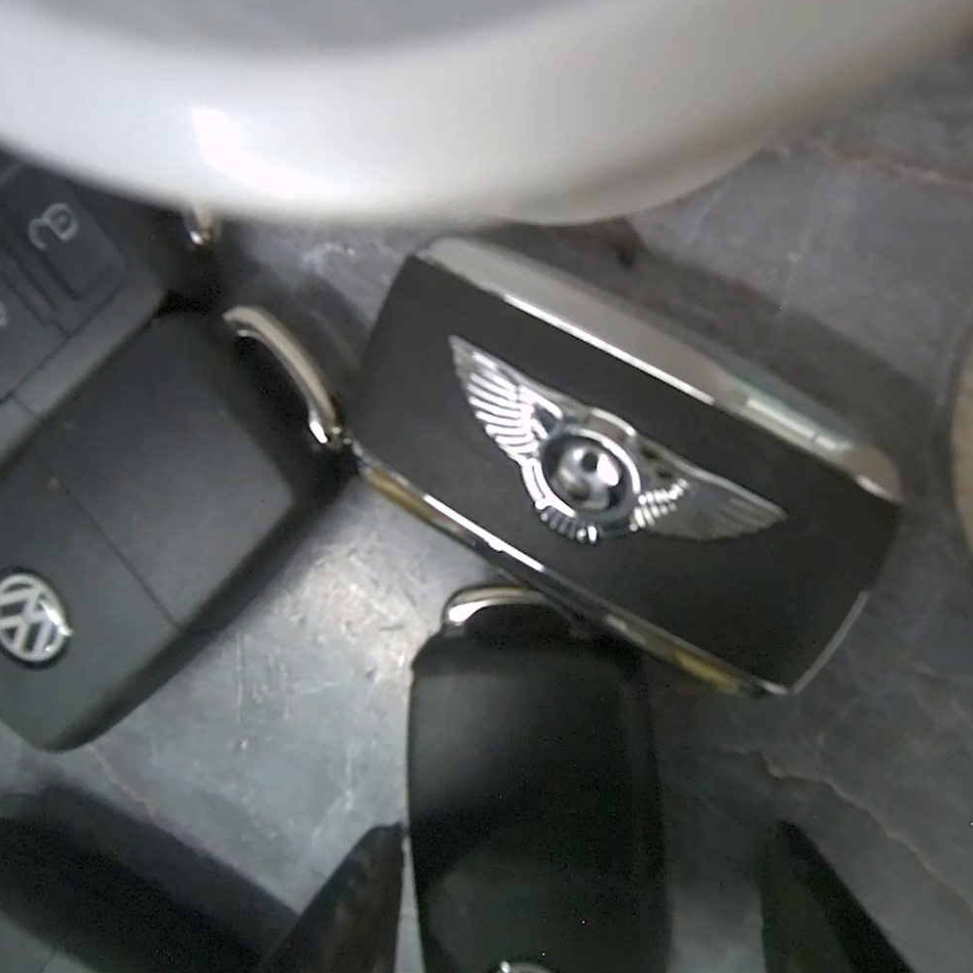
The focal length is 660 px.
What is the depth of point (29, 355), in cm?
8.7
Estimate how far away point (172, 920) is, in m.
0.11
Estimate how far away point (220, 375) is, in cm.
8.5
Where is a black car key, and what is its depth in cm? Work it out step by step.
Location: (538, 847)
Opposite edges: (410, 833), (659, 814)
Apparent span = sqrt((659 - 410)^2 + (833 - 814)^2) = 250 px
Actual span ≈ 3.3 cm
Distance from the camera = focal length * actual span / apparent span = 660 * 3.3 / 250 = 8.7 cm
